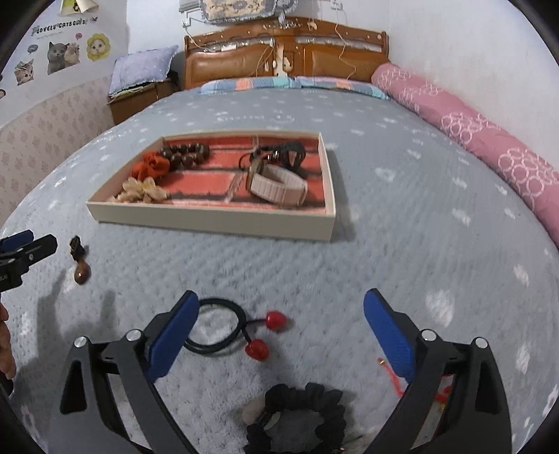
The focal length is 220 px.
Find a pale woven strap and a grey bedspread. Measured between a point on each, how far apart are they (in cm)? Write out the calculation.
Pale woven strap: at (280, 186), depth ≈ 22.5 cm
Grey bedspread: at (429, 227), depth ≈ 22.1 cm
Gap in the image plane ≈ 19.1 cm
Depth gap = 22.5 − 22.1 = 0.4 cm
Straight-line distance = √(gap in the image plane² + depth gap²) = √(19.1² + 0.4²) = 19.1 cm
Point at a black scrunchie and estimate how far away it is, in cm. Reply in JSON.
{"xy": [282, 397], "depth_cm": 10.1}
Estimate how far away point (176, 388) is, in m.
0.107
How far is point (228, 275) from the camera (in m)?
0.183
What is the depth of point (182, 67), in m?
1.390
